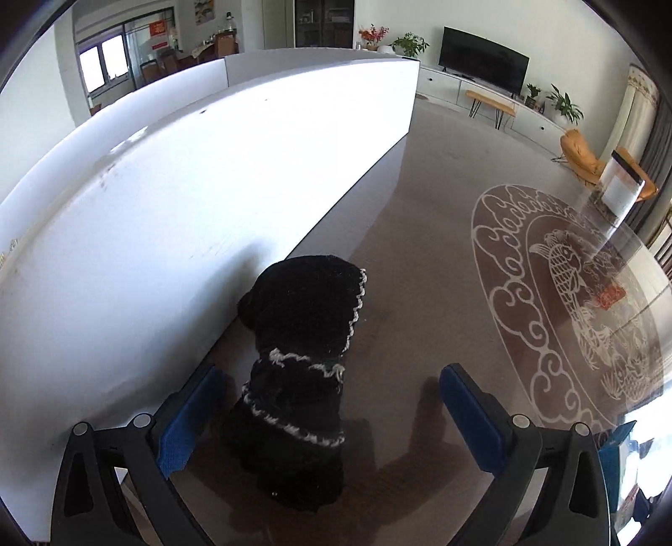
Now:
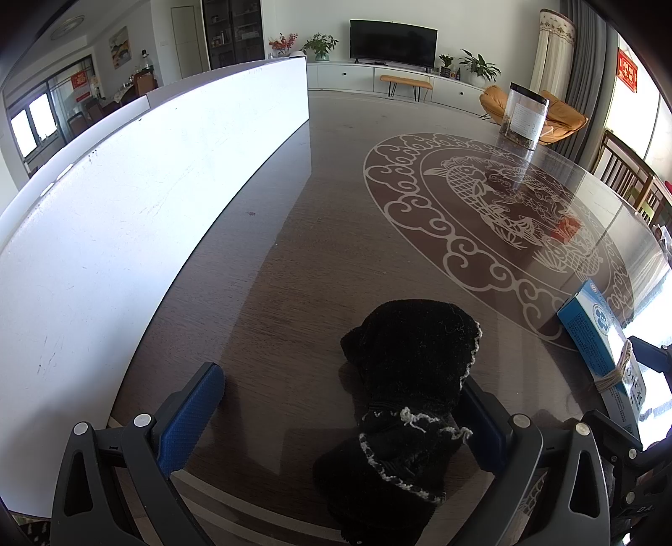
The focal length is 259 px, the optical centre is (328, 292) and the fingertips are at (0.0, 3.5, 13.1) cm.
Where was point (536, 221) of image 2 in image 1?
[612, 332]
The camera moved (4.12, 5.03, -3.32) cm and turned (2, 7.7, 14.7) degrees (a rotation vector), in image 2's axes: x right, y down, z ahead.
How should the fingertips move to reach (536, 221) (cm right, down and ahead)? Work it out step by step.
Match in image 1: (612, 332)
Lens distortion: too large to triangulate
Depth ~ 20.1 cm
Right of the camera ~ 22.0 cm
Down from the camera ~ -7.5 cm
Offset = (right, down, depth) - fingertips = (22.0, -7.5, 20.1) - (0.0, 3.5, 13.1) = (22.0, -11.0, 7.0) cm
Is that point where the fingertips would close? no
